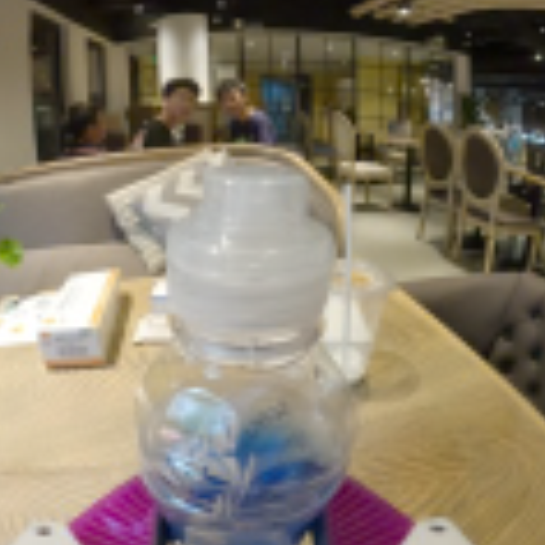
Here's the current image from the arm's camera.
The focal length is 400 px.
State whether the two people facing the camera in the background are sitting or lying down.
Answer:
sitting
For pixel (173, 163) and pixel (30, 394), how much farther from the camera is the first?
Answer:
approximately 1.126 m
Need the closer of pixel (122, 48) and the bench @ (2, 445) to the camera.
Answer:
the bench @ (2, 445)
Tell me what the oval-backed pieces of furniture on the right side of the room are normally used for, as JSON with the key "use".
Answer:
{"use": "sitting on"}
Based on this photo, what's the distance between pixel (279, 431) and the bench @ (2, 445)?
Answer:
approximately 0.332 m
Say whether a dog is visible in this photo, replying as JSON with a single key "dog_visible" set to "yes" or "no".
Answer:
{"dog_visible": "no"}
